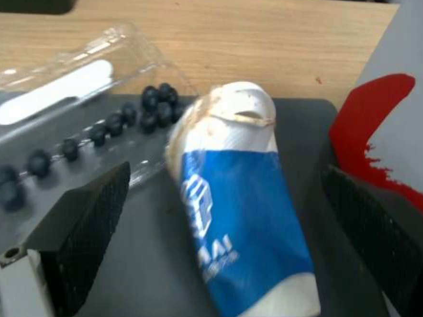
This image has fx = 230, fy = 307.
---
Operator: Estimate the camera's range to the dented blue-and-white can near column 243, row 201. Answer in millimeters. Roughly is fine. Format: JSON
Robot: {"value_mm": 147}
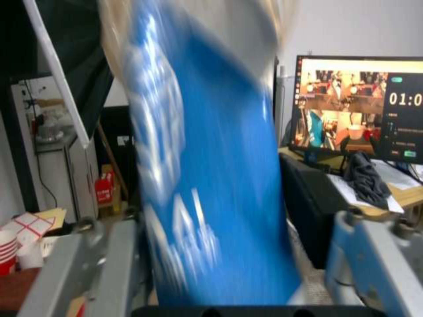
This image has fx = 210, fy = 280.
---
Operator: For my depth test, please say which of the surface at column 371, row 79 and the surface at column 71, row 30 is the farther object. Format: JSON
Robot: {"value": "surface at column 371, row 79"}
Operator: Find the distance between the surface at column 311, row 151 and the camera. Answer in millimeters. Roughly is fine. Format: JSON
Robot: {"value_mm": 1169}
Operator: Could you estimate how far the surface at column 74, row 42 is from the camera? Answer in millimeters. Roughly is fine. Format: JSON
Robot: {"value_mm": 862}
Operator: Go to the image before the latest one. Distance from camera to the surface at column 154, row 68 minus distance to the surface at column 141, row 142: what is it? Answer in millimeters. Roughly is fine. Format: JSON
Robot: {"value_mm": 75}
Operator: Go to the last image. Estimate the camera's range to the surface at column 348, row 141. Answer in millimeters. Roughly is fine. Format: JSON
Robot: {"value_mm": 1106}
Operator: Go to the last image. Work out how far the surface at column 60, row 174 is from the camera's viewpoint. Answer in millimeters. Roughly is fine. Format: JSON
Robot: {"value_mm": 1391}
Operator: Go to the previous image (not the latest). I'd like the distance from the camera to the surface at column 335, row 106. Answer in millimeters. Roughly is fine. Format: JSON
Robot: {"value_mm": 301}
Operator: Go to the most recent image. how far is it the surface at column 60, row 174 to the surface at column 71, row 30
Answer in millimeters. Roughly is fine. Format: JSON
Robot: {"value_mm": 829}
